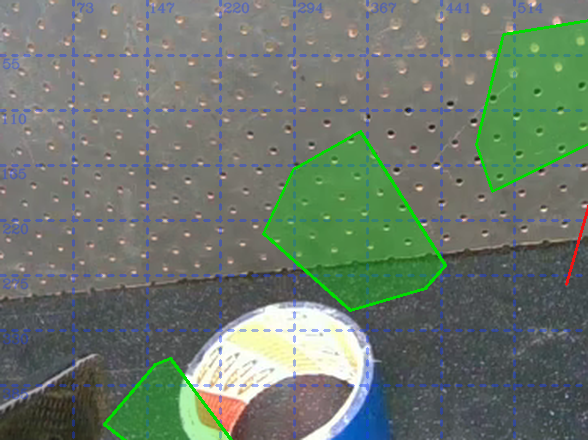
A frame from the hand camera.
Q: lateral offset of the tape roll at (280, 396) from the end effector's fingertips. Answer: Should be 1.7 inches to the left.
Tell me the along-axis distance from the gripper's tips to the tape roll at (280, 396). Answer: Roughly 5.0 inches ahead of the tips.
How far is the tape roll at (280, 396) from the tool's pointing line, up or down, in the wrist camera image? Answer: A correction of 6.2 inches down.
